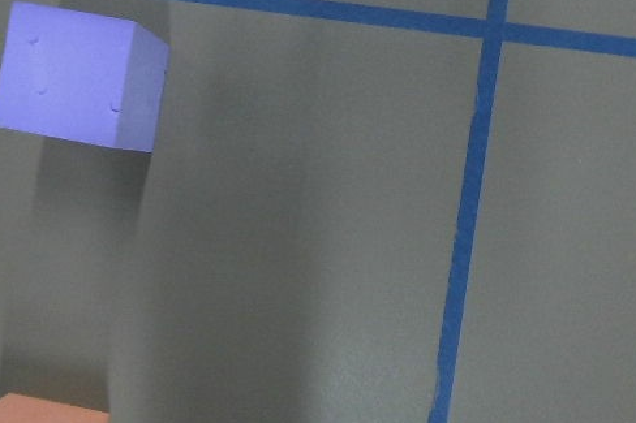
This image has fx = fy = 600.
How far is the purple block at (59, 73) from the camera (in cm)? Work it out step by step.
Real size ~ 8.3 cm
Edge pixels: (1, 63), (162, 91)
Size in pixels = sqrt((162 - 1)**2 + (91 - 63)**2) = 163 px
Depth = focal length * real size / size in pixels = 600 * 8.3 / 163 = 30.6 cm
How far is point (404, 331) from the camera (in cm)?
33.2
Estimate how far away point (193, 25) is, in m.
0.35
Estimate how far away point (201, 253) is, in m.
0.34
